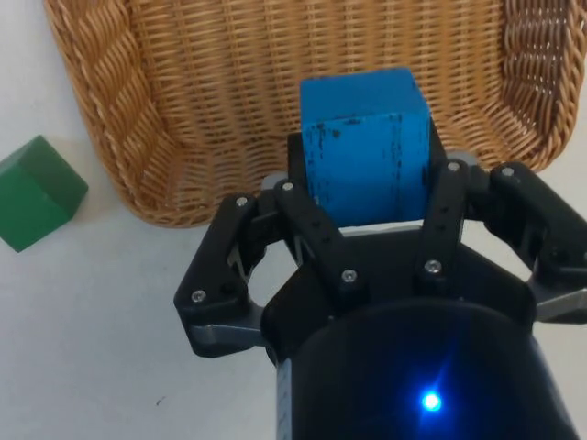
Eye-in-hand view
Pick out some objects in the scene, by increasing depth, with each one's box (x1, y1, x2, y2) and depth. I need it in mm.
- green cube: [0, 137, 88, 252], 369 mm
- wicker basket: [45, 0, 587, 226], 382 mm

